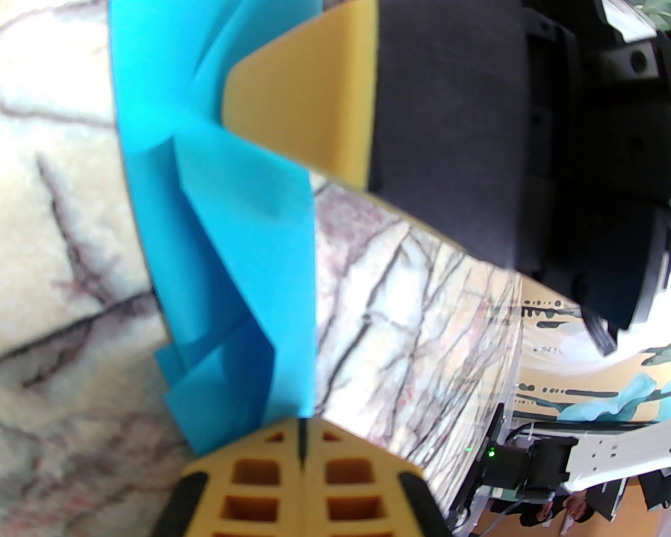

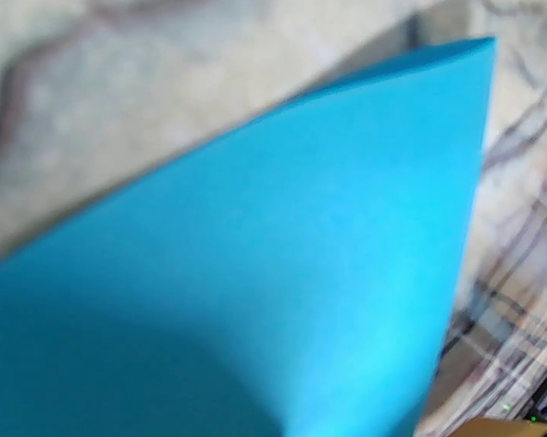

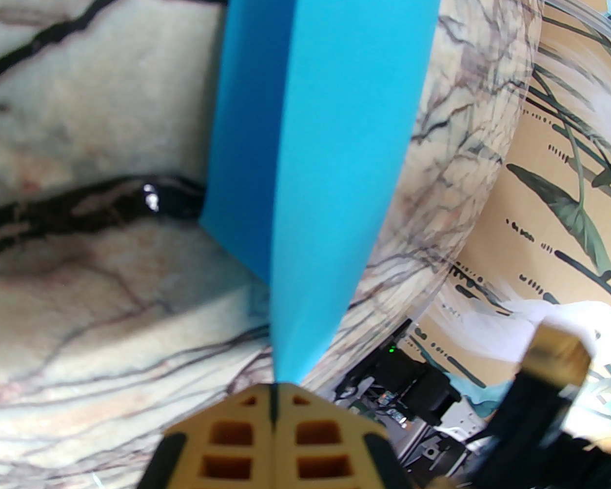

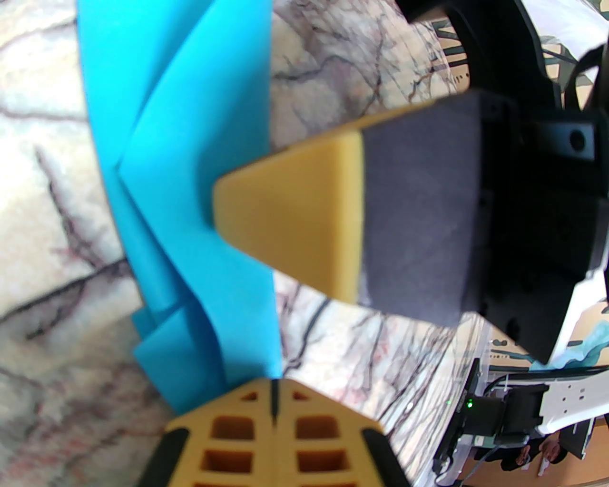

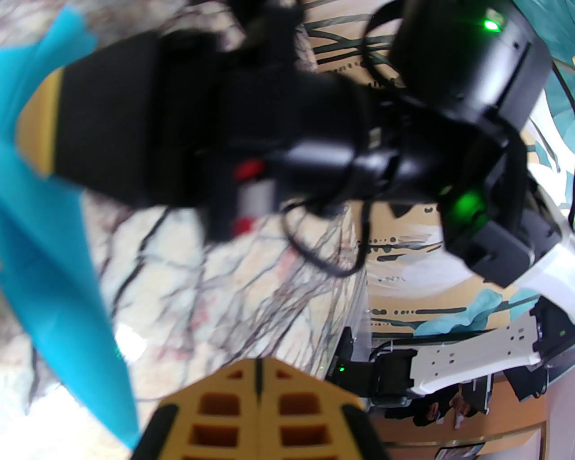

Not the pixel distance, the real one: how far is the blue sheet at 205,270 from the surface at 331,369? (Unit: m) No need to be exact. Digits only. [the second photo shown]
0.04

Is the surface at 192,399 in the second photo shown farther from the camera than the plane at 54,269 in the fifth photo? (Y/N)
N.

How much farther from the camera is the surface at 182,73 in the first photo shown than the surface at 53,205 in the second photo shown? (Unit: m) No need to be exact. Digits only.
0.03

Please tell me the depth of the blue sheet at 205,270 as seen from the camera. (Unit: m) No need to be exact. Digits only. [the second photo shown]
0.05

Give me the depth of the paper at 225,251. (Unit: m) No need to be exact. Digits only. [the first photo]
0.08

